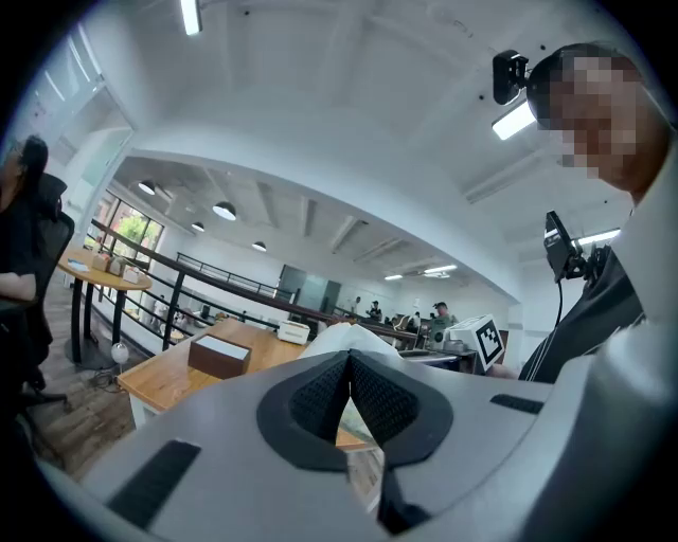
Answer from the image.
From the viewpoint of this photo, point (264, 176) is five feet away.
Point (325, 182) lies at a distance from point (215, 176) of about fourteen feet.
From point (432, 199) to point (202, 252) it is twenty-seven feet.
